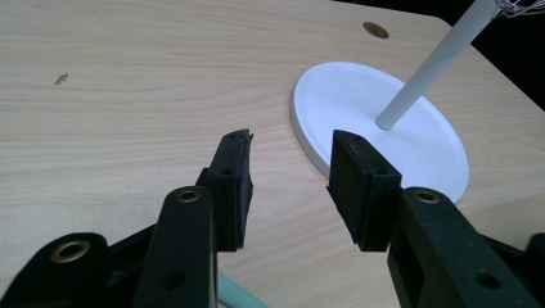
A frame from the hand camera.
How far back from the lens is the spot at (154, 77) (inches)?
around 10.5 in

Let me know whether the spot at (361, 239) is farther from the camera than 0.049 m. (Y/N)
Y

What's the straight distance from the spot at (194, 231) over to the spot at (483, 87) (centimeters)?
around 56.6 cm

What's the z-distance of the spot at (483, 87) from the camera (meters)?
around 0.467 m

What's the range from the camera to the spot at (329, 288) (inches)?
around 7.8 in

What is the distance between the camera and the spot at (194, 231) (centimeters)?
around 6.1 cm

